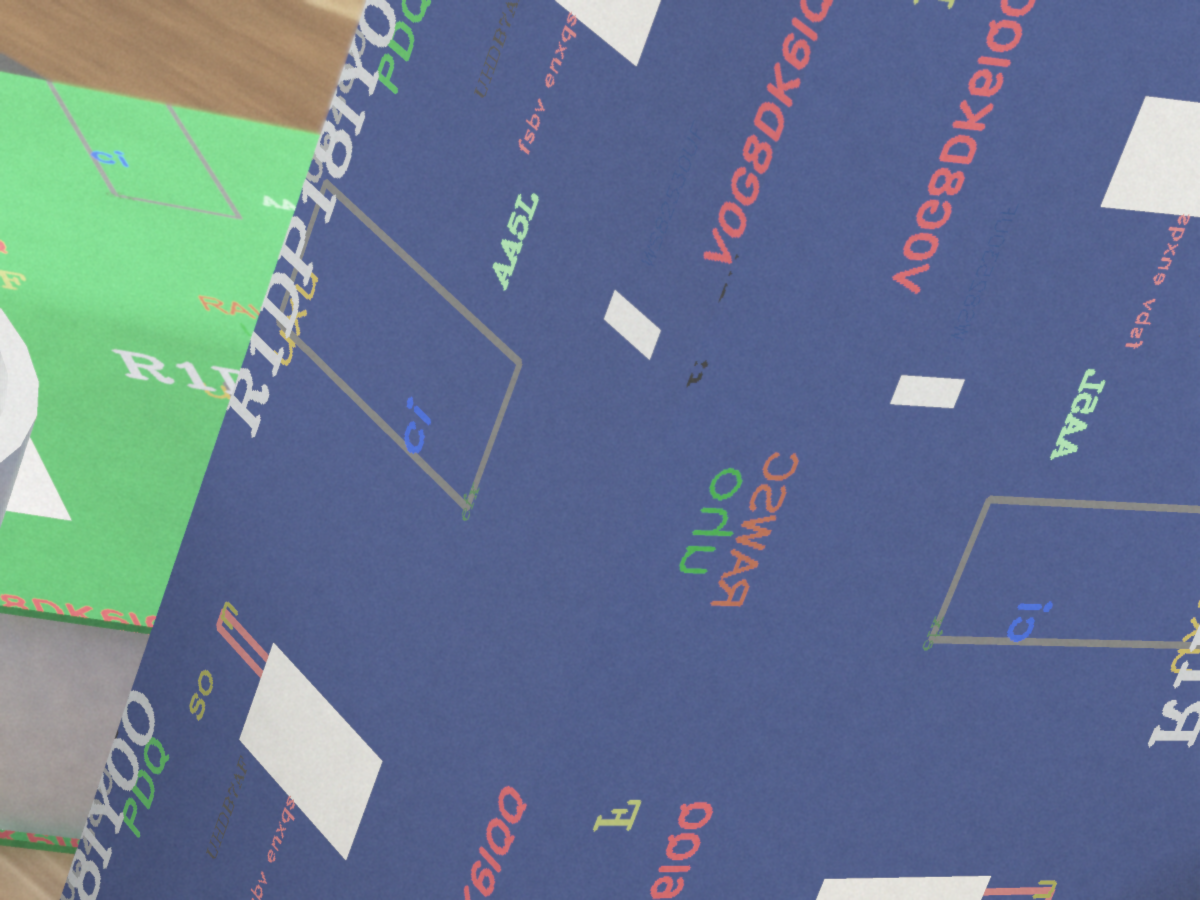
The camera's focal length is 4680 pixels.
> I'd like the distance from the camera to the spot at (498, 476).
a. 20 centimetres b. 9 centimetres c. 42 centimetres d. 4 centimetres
c. 42 centimetres
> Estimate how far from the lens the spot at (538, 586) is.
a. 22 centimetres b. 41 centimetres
b. 41 centimetres
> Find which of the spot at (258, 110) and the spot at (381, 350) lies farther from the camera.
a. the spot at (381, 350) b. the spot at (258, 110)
b. the spot at (258, 110)
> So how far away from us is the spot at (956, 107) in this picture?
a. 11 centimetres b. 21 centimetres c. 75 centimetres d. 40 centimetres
d. 40 centimetres
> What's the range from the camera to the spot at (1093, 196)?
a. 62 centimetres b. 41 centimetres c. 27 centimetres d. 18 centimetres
b. 41 centimetres
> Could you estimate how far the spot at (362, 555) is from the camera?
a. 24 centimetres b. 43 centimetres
b. 43 centimetres
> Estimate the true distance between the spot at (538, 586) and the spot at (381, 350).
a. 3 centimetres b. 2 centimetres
a. 3 centimetres
